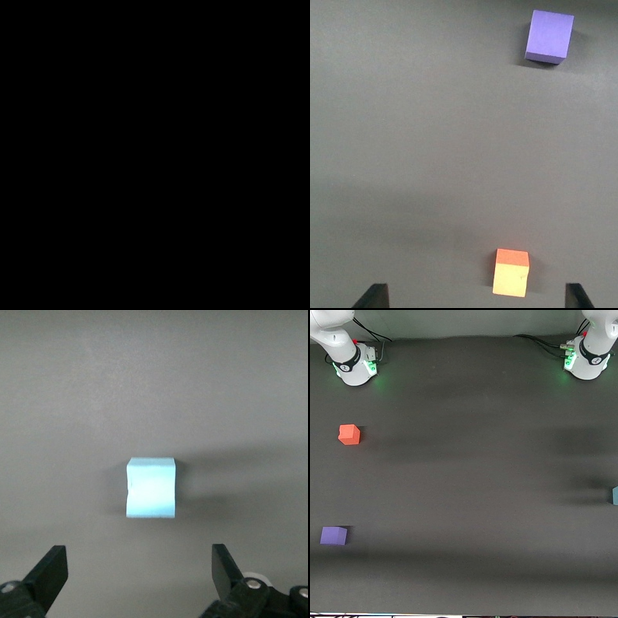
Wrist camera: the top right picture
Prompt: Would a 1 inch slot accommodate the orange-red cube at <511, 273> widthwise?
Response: No

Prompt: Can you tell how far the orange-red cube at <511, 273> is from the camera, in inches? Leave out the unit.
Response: 21.2

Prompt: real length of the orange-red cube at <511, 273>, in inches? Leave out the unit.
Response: 3.4

